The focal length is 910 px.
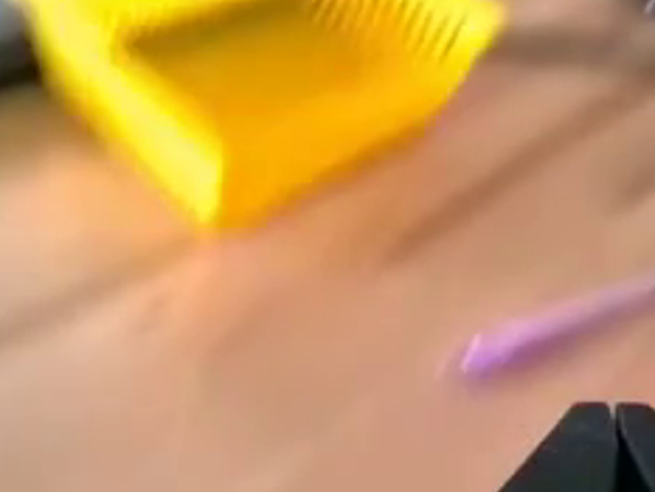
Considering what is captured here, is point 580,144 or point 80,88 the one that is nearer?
point 80,88

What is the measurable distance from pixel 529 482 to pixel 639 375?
28.5 centimetres

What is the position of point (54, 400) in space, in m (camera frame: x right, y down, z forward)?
(-0.079, 0.047, 0.298)

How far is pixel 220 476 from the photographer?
11.38 inches

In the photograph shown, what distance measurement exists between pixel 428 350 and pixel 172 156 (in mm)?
112

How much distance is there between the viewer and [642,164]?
42.8cm

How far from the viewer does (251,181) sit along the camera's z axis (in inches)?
13.21

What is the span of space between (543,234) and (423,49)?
9.9 cm

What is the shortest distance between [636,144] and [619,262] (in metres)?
0.09

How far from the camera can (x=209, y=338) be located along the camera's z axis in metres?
0.32

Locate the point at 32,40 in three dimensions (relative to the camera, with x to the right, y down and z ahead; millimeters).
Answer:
(-106, -76, 378)

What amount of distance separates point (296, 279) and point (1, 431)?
0.11 meters

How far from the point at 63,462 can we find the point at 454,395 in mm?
125

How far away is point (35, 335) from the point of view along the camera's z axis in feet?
1.02

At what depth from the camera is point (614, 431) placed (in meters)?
0.09

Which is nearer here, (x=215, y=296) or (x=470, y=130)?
(x=215, y=296)

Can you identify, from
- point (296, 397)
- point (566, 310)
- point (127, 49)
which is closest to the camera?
point (296, 397)

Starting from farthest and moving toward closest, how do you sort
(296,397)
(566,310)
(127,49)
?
(127,49) > (566,310) > (296,397)

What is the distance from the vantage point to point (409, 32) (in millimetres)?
414

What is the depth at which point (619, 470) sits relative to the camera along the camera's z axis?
8.1cm

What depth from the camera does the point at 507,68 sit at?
45.7cm

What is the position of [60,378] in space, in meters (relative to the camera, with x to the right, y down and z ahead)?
(-0.079, 0.041, 0.303)

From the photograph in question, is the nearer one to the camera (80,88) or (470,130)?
(80,88)
